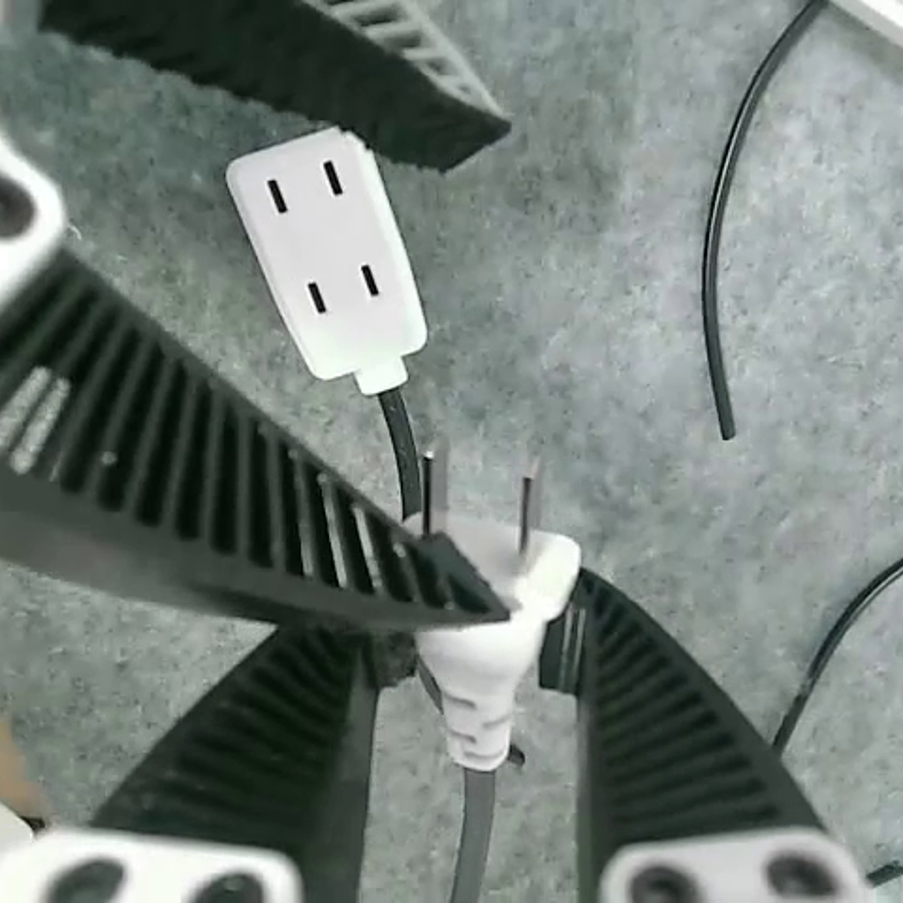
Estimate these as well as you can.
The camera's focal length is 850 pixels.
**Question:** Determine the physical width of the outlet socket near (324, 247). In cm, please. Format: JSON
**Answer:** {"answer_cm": 3.0}

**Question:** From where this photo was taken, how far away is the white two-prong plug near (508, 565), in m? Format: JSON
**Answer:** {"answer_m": 0.115}

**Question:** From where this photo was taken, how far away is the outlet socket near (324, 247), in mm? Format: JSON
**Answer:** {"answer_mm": 179}

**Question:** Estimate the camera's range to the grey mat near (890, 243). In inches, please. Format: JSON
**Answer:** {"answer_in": 8.7}

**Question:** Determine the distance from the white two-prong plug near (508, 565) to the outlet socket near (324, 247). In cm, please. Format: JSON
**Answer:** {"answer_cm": 9.5}

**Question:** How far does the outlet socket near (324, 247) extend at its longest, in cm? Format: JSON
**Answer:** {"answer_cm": 5.6}

